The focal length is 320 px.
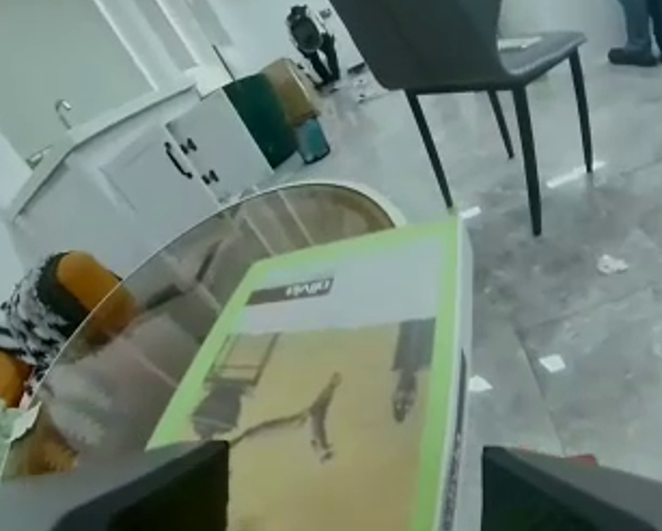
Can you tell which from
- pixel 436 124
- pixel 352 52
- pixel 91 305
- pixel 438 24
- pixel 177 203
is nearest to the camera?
pixel 438 24

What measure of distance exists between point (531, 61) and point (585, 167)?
0.528 m

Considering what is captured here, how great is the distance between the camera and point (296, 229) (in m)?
0.424

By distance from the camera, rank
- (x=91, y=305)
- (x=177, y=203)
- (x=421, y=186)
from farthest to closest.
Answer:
1. (x=421, y=186)
2. (x=177, y=203)
3. (x=91, y=305)

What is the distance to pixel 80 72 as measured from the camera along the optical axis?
1.624 meters

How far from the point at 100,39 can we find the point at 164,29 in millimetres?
1095

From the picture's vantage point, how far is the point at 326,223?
0.388 meters

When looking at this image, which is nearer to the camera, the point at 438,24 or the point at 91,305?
the point at 438,24

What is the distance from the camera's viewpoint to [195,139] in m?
1.388

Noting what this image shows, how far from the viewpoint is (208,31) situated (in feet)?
10.725

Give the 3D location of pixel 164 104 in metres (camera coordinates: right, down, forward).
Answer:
(-0.732, -0.712, 1.296)

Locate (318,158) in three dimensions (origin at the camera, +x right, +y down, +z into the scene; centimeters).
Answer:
(-8.6, -68.4, 205.0)

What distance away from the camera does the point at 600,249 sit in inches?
24.08

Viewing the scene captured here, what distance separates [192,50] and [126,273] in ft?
10.033

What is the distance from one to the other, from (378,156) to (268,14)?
408.4 centimetres

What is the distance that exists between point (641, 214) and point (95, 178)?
4.996ft

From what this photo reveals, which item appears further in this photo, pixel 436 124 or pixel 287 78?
pixel 287 78

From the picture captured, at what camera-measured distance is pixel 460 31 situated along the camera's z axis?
48.1cm

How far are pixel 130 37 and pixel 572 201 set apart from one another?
303.1 cm

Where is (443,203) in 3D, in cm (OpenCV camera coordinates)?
(37.0, -20.8, 104.0)

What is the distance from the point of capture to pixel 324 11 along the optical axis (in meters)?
4.106

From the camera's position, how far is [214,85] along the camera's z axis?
310.1cm

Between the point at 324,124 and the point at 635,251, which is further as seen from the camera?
the point at 324,124
